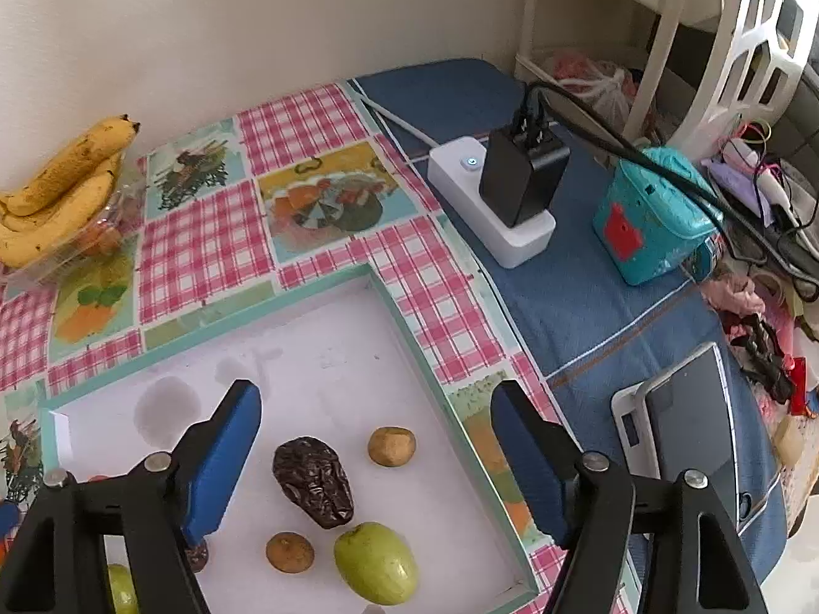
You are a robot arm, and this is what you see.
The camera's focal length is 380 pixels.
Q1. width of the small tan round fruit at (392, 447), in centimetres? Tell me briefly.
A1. Roughly 2.7 centimetres.

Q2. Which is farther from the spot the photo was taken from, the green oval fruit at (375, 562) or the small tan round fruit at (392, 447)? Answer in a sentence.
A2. The more distant is the small tan round fruit.

